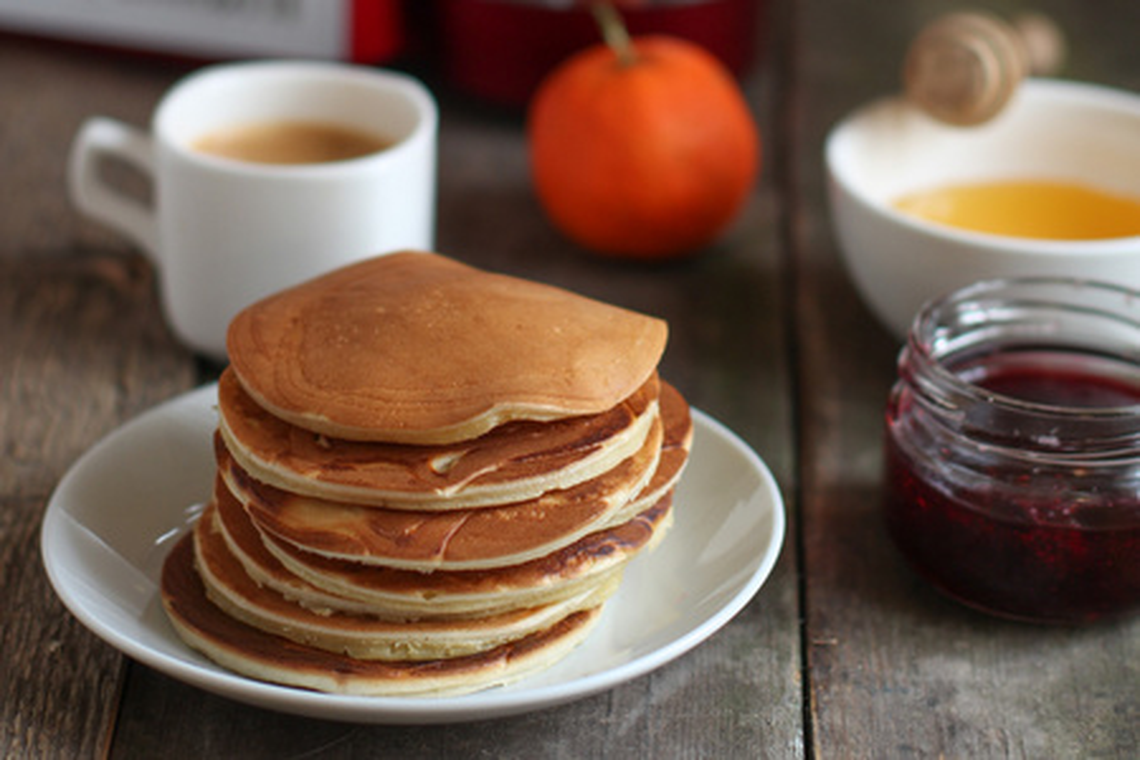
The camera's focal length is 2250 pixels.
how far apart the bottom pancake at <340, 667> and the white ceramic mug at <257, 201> 18.8 centimeters
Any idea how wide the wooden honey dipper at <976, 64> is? 3.3 centimeters
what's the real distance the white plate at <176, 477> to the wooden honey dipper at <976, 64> 28.0 centimeters
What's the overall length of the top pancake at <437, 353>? 10.0 centimeters
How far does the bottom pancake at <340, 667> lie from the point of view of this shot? 50.7 centimeters
